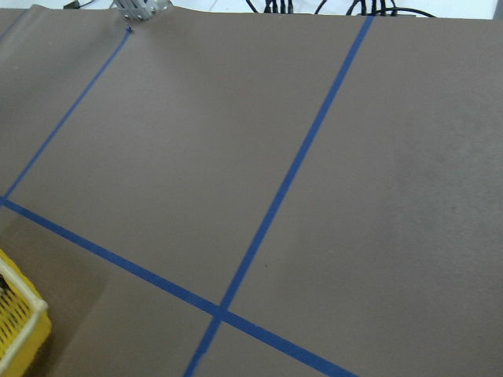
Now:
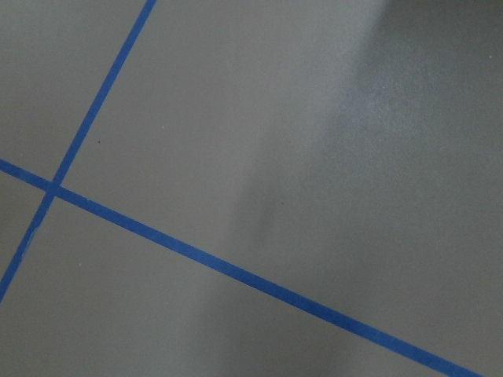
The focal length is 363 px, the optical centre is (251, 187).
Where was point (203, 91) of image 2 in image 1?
[367, 217]
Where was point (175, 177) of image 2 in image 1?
[347, 304]
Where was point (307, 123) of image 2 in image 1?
[489, 248]
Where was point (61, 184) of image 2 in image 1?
[229, 309]
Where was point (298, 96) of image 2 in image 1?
[472, 220]
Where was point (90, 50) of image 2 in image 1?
[253, 183]
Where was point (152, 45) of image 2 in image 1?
[310, 177]
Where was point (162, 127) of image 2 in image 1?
[327, 252]
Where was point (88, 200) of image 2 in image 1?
[256, 327]
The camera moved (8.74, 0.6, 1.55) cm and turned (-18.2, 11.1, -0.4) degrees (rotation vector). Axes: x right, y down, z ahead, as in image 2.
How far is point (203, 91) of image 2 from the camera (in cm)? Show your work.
Same point in image 1: (367, 217)
Lens distortion: small
Without the rotation = (367, 217) rotated by (18.2, -11.1, 0.4) degrees = (295, 101)
Disparity in x = 295 − 203 = 92 px
Pixels from centre = 295 − 251 = 44 px
Depth = (focal length × move right − pixels from centre × move ahead) ÷ disparity = (363 × 8.74 − 44 × 1.55) ÷ 92 = (3172.62 − 68.2) ÷ 92 = 3104.42 ÷ 92 = 33.7 cm
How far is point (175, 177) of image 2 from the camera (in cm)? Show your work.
Same point in image 1: (347, 304)
Lens distortion: small
Without the rotation = (347, 304) rotated by (18.2, -11.1, 0.4) degrees = (271, 183)
Disparity in x = 271 − 175 = 96 px
Pixels from centre = 271 − 251 = 20 px
Depth = (focal length × move right − pixels from centre × move ahead) ÷ disparity = (363 × 8.74 − 20 × 1.55) ÷ 96 = (3172.62 − 31) ÷ 96 = 3141.62 ÷ 96 = 32.7 cm
